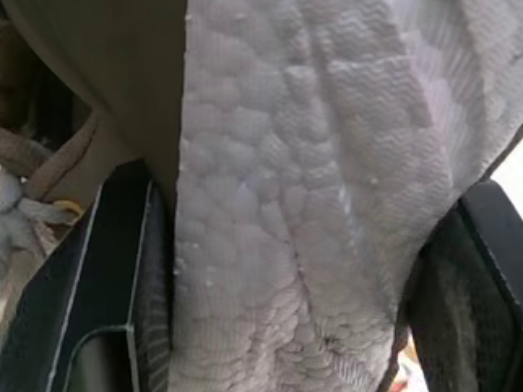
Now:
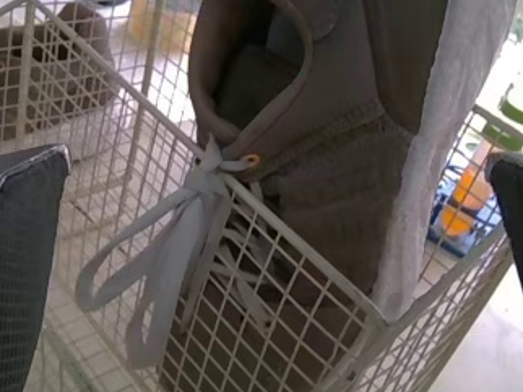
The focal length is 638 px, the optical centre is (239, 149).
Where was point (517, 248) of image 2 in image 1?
on the gripper
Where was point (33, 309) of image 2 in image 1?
on the gripper
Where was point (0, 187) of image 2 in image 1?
on the gripper
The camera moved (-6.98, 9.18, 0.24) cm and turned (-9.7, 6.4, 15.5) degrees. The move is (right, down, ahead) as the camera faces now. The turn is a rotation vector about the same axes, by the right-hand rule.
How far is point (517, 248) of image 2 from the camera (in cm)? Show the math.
Match in image 1: it moves with the camera, so can't triangulate
Estimated depth ≈ 9.1 cm
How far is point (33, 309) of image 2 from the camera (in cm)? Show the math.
Match in image 1: it moves with the camera, so can't triangulate
Estimated depth ≈ 8.6 cm
